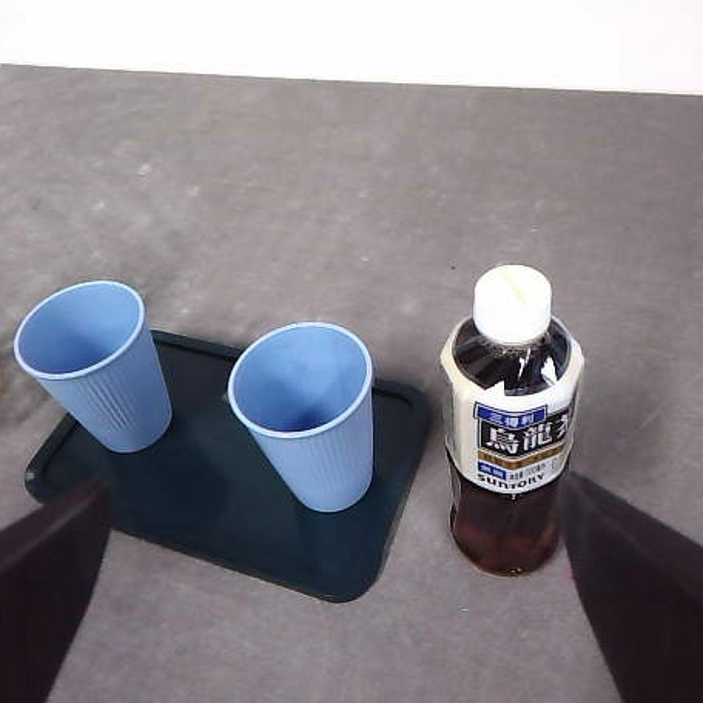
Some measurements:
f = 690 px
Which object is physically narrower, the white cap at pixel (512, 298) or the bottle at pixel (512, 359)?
The white cap
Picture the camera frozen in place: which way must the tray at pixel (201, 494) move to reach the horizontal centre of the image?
Right
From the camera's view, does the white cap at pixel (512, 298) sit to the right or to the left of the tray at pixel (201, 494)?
Right
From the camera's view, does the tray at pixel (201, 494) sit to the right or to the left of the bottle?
Left
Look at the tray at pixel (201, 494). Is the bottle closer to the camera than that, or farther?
Closer
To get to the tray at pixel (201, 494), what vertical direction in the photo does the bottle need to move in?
Down
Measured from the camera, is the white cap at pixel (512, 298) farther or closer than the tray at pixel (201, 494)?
Closer
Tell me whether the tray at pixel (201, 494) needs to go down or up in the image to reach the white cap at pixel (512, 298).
Up
